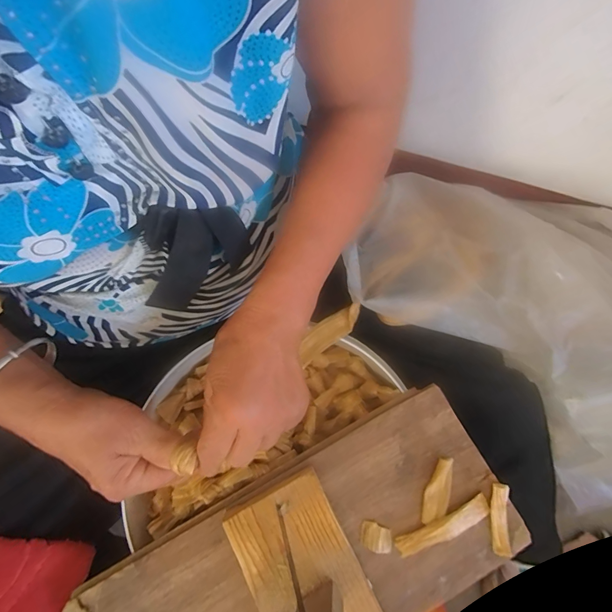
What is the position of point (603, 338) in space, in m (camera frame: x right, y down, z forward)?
(0.286, 0.031, 0.348)

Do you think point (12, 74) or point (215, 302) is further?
point (215, 302)

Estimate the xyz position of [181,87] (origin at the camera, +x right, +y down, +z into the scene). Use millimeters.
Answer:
(-55, -96, 159)

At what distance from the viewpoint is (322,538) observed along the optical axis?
30.5 centimetres

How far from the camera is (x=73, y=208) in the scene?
199 mm

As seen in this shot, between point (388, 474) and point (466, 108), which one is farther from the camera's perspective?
point (466, 108)

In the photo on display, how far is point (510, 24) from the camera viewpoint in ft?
1.09

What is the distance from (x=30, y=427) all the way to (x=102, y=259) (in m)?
0.12

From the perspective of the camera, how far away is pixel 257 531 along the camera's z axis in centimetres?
30.8

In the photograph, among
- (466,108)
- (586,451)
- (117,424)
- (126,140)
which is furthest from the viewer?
(466,108)

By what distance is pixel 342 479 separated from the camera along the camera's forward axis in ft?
1.10

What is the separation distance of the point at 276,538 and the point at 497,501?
0.640 ft

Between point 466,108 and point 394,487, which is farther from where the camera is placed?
point 466,108

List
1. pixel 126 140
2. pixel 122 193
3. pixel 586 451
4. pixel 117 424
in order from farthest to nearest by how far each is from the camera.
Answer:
pixel 586 451, pixel 117 424, pixel 122 193, pixel 126 140

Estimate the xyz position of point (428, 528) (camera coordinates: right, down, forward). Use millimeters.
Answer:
(108, 196, 318)

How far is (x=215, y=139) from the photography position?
189 millimetres

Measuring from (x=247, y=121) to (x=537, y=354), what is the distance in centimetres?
34.5

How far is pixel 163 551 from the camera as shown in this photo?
0.32 m

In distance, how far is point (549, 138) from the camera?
443 mm

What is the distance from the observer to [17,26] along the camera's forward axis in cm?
12.3

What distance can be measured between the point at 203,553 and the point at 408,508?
0.19 metres

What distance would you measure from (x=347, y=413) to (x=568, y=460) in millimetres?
290

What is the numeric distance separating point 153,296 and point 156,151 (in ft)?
0.45
